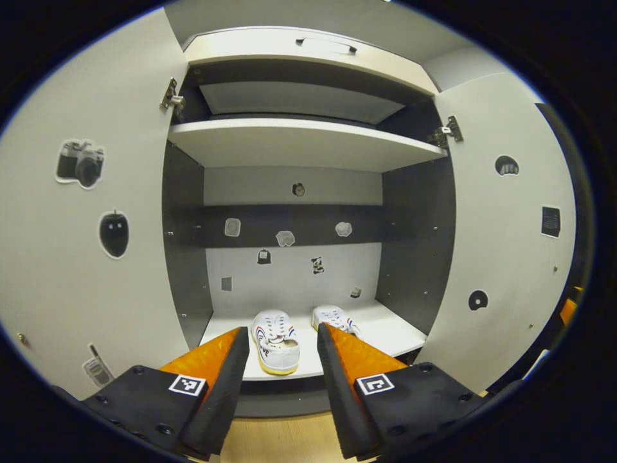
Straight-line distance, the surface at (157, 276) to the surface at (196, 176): 0.297 metres.
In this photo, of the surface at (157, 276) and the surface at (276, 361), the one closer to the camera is the surface at (157, 276).
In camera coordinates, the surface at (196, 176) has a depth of 0.401 metres.
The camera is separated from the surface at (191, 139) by 0.272 metres.
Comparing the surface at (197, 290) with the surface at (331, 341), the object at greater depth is the surface at (197, 290).
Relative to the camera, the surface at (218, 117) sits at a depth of 0.452 metres.
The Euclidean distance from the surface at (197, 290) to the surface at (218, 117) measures 0.522 metres.
